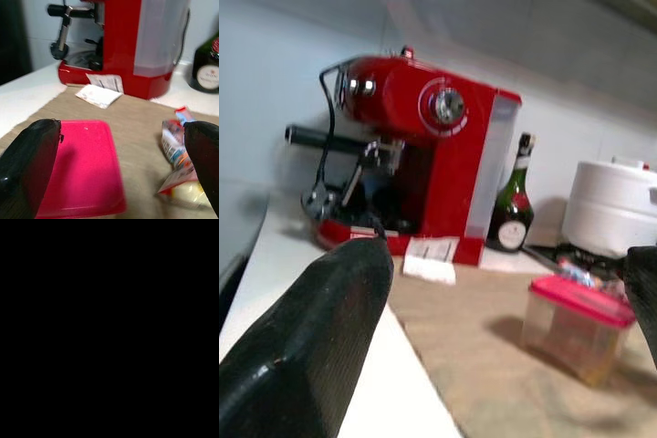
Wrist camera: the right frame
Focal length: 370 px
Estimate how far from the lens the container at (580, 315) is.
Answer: about 31.0 cm
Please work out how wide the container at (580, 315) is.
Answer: about 8.6 cm
